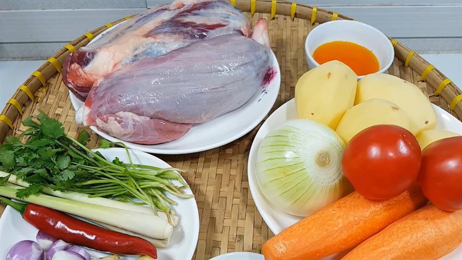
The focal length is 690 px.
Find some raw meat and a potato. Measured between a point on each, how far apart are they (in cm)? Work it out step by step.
Raw meat: at (179, 88), depth ~ 69.6 cm
Potato: at (399, 98), depth ~ 65.4 cm
Offset in the image plane ~ 21.3 cm
Depth offset = 69.6 - 65.4 = 4.2 cm
Distance = sqrt(offset in the image plane**2 + depth offset**2) = sqrt(21.3**2 + 4.2**2) = 21.7 cm
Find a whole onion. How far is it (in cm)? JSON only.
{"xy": [301, 167], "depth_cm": 60.2}
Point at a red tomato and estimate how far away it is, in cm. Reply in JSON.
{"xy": [382, 161], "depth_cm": 56.5}
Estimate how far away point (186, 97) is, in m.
0.70
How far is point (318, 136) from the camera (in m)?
0.61
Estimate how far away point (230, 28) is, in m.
0.76
